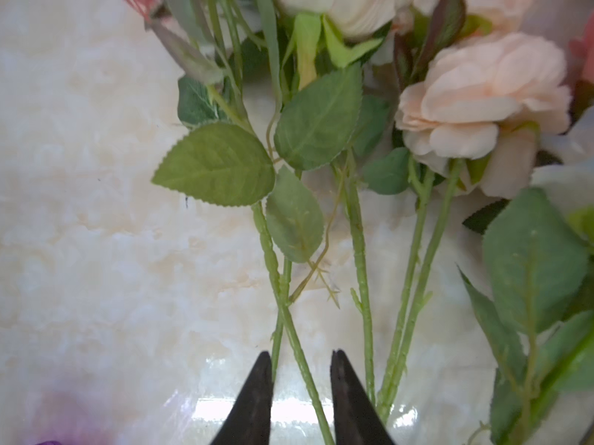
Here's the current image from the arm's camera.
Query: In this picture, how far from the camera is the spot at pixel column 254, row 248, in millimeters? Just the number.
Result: 174
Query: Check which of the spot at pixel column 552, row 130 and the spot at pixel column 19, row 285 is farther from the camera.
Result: spot at pixel column 19, row 285
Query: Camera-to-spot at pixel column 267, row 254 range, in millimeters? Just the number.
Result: 172
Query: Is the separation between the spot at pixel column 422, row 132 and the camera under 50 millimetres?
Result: No.
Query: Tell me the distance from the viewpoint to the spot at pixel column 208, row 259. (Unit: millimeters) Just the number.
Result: 178
